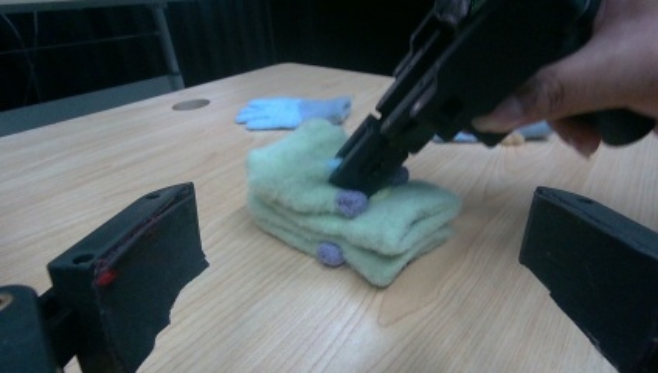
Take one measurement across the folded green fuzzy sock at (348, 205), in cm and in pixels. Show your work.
True span: about 11.2 cm
Opposite edges: (254, 150), (425, 251)
Span in pixels = sqrt((425 - 254)^2 + (251 - 150)^2) = 199 px
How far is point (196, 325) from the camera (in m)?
0.15
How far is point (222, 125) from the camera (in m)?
0.38
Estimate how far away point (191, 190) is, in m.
0.09
